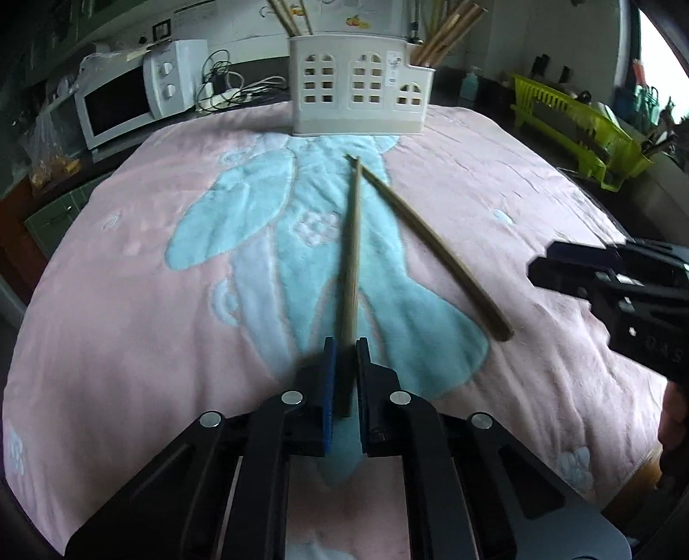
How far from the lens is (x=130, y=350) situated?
0.379 feet

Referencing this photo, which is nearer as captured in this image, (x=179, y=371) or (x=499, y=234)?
(x=179, y=371)

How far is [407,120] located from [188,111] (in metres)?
0.686

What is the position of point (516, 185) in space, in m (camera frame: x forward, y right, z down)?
(0.265, 0.208, -0.115)

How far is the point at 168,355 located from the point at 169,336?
0.041 feet

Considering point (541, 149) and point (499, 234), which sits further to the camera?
point (541, 149)

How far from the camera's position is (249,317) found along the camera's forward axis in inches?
5.51

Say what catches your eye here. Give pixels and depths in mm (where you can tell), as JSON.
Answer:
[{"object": "lime green dish rack", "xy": [577, 129]}, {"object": "white utensil holder", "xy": [358, 93], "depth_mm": 281}, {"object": "white microwave", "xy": [129, 104]}]

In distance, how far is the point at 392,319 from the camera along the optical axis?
0.468 feet

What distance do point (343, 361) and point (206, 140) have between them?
15.16 inches

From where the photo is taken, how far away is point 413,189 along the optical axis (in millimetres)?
231

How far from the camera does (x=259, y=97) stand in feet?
2.004

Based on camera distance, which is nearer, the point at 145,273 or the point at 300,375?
the point at 300,375

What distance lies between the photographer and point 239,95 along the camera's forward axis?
655 mm

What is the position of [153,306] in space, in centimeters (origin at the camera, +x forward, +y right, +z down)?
(13.7, -12.5, 1.8)

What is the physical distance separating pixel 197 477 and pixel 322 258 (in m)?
0.144

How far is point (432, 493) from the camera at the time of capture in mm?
42

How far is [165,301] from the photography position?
141 millimetres
